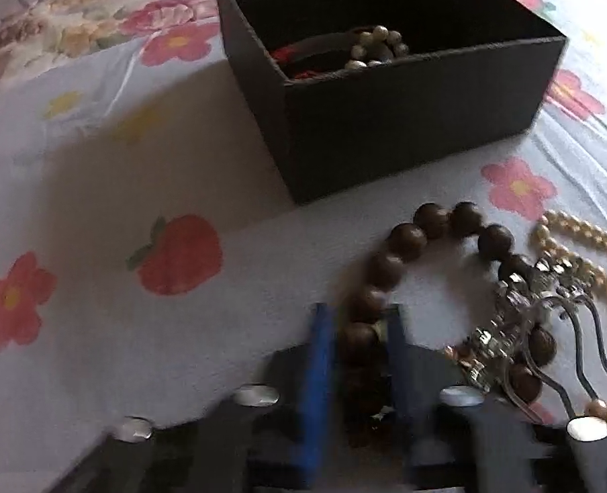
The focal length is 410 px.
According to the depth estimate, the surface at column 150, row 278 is 14.5 centimetres from the camera.
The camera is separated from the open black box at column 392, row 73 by 12.0 centimetres.
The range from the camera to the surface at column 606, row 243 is 13.9 centimetres.
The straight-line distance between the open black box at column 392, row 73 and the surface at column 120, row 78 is 18.1 centimetres.
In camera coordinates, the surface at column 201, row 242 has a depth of 15.3 centimetres.
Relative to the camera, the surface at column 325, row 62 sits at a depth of 20.2 centimetres.
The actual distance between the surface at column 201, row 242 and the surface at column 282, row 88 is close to 6.7 centimetres.
